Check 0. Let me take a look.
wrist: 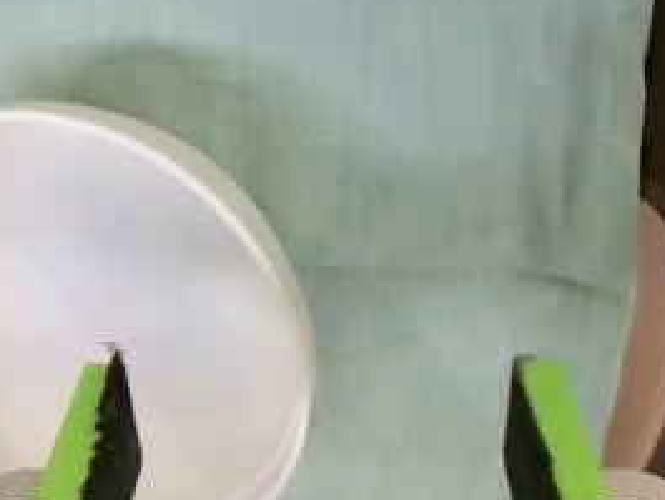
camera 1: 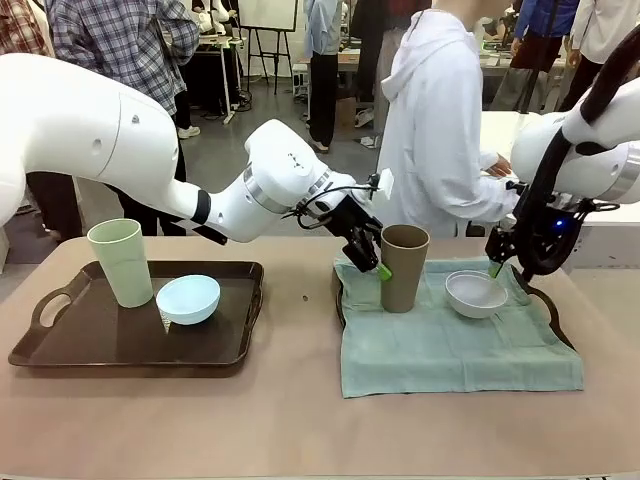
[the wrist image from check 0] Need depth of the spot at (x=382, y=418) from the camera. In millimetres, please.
The spot at (x=382, y=418) sits about 248 millimetres away.

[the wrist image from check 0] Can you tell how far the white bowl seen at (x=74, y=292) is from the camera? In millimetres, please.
Approximately 205 millimetres.

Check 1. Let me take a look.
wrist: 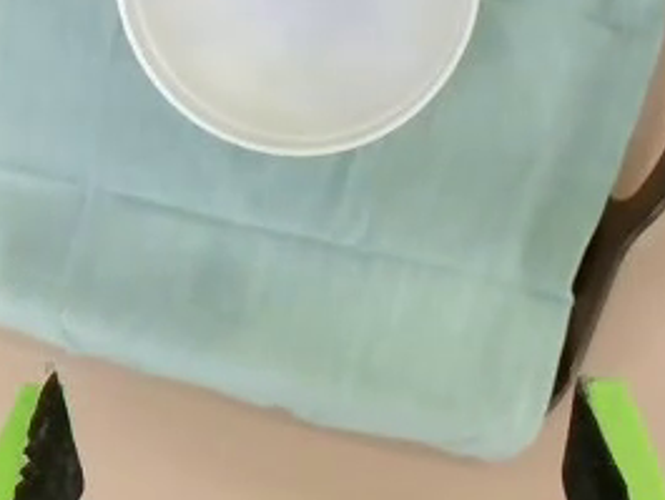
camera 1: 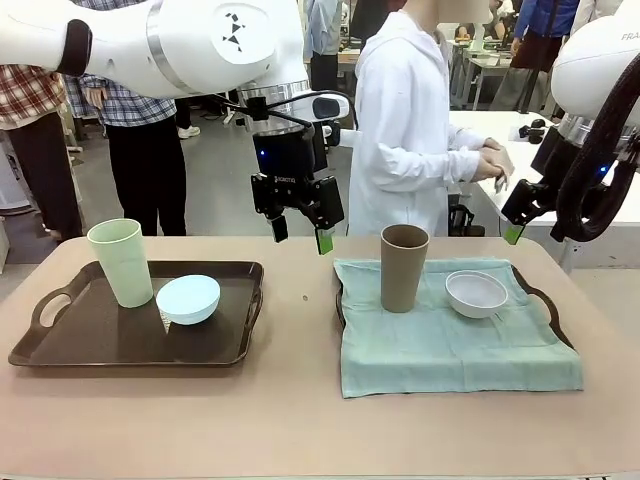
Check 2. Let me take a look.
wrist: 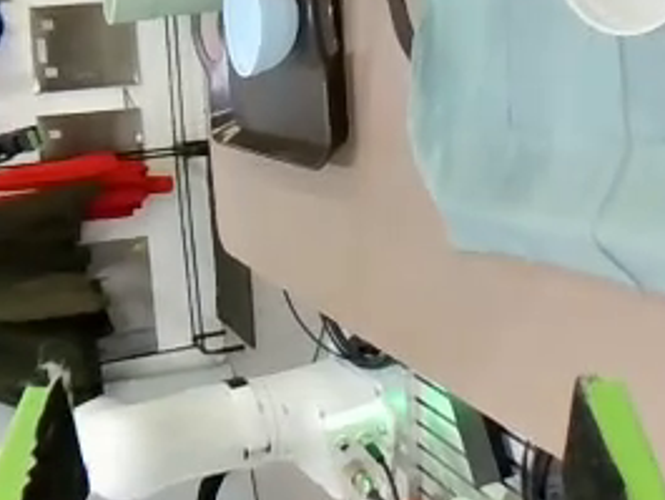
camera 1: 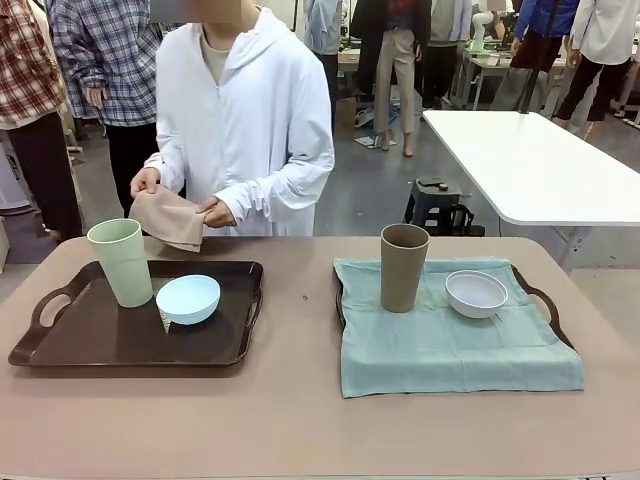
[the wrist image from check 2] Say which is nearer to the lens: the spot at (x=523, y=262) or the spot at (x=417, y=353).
Closer: the spot at (x=523, y=262)

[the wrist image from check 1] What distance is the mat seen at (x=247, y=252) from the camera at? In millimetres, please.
359 millimetres from the camera.

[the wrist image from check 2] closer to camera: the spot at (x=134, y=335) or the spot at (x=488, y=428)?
Pretty sure it's the spot at (x=488, y=428).

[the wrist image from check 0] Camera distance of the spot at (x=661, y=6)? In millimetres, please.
The depth is 182 millimetres.

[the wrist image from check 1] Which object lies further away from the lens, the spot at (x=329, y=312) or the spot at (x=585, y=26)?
The spot at (x=329, y=312) is farther.

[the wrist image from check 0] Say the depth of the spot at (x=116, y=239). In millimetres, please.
About 199 millimetres.

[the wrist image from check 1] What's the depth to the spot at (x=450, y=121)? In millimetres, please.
Around 334 millimetres.

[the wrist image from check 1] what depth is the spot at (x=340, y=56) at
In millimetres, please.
The depth is 320 millimetres.

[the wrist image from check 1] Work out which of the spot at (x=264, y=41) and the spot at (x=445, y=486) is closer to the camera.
The spot at (x=264, y=41) is nearer the lens.

